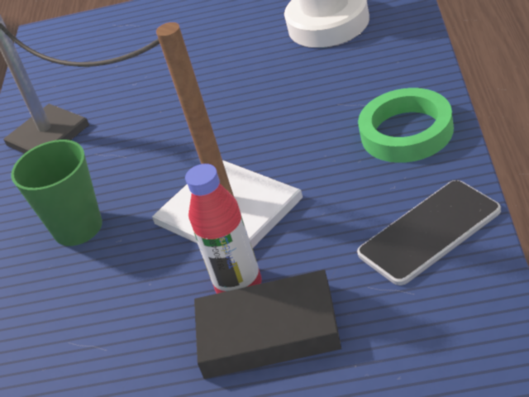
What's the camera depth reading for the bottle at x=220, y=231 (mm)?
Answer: About 948 mm.
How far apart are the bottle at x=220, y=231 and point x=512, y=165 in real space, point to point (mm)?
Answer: About 1199 mm.
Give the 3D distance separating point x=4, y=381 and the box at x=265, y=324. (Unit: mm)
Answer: About 276 mm.
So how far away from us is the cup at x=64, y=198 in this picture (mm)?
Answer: About 1076 mm.
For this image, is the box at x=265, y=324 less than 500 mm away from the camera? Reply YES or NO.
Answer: NO.
